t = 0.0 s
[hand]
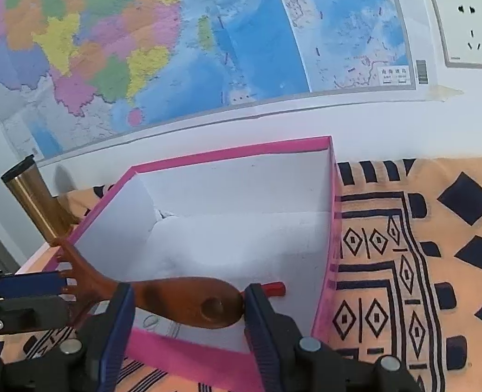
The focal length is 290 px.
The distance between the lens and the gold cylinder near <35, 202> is 47.2cm.
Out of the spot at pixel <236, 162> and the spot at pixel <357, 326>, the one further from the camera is the spot at pixel <236, 162>.
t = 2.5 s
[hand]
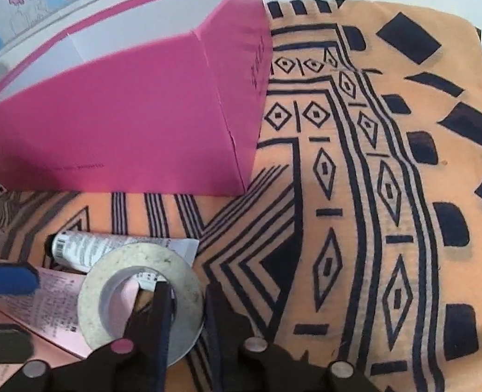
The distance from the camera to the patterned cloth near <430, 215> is 14.4cm.
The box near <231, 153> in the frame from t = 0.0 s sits 34.9cm from the camera.
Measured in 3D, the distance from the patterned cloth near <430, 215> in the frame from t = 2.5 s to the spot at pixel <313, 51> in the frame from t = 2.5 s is 24.4cm.
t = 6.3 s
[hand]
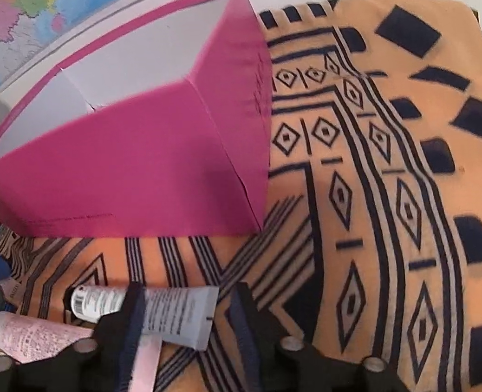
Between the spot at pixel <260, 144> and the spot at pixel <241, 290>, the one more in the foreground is the spot at pixel <241, 290>.
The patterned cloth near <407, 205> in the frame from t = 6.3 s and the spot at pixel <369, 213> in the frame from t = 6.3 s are 2.6cm apart.
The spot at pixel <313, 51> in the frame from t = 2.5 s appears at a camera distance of 30.6cm.
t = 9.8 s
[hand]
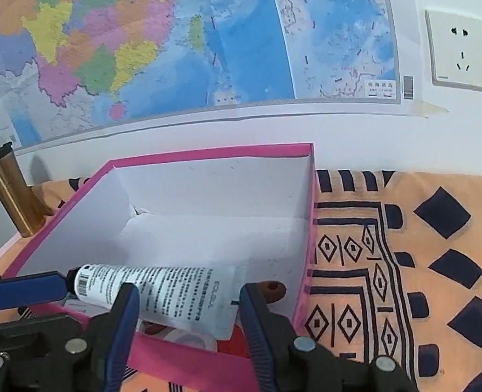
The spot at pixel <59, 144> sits 50.0cm from the camera.
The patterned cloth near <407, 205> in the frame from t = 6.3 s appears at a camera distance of 15.1cm.
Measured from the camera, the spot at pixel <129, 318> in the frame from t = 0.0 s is 9.3cm away.
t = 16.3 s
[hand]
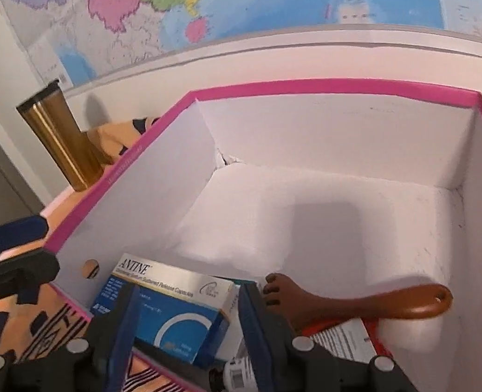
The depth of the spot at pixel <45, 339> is 22.4cm.
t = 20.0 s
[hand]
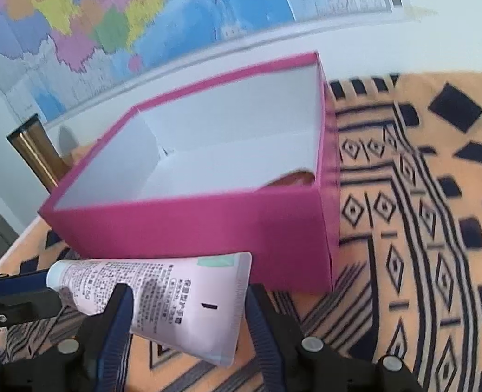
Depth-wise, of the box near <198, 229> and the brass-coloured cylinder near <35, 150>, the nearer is the box.
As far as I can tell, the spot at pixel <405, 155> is 28.5cm from the camera.
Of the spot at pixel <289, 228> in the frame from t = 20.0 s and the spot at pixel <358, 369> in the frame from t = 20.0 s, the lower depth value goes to the spot at pixel <358, 369> in the frame from t = 20.0 s.
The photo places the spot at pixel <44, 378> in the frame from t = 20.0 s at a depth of 5.0cm.
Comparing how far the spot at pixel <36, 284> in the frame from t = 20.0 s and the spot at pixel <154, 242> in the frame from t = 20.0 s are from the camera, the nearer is the spot at pixel <36, 284> in the frame from t = 20.0 s.
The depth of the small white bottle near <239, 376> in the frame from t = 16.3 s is 14.5cm.
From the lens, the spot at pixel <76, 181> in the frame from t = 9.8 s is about 48.9cm away.
